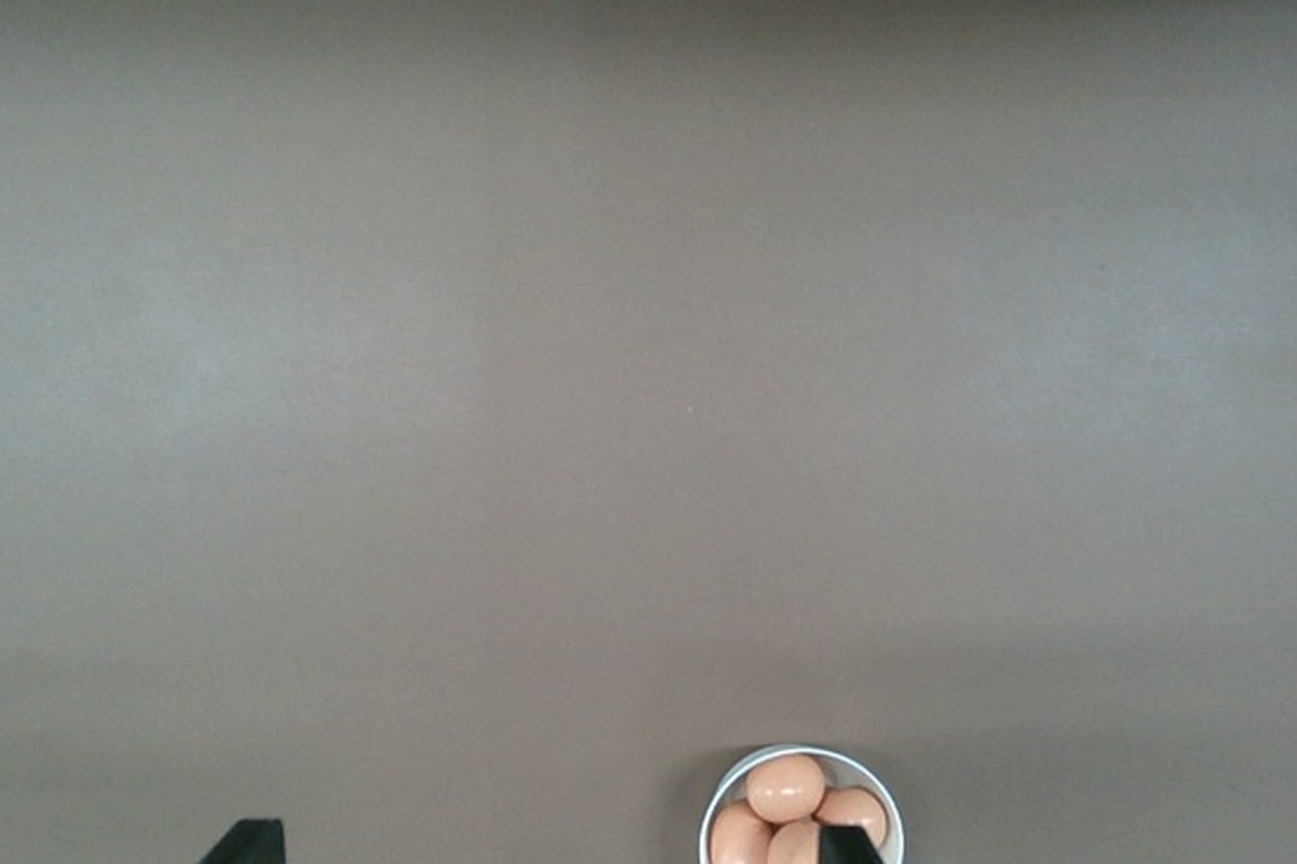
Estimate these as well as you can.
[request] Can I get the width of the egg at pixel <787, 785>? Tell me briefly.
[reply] Something like 45 millimetres.
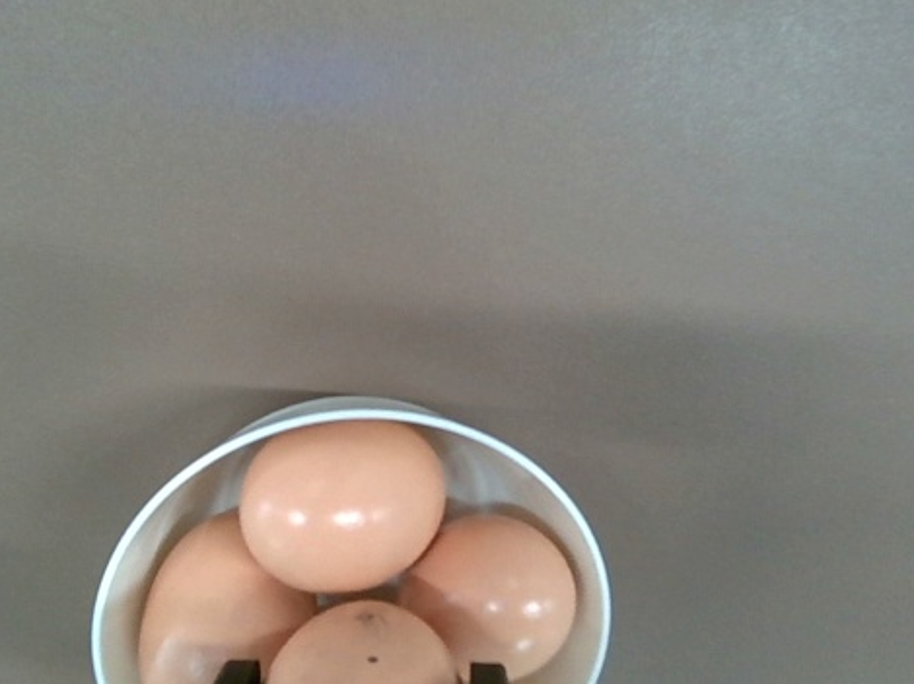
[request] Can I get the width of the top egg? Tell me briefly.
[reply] Something like 46 millimetres.
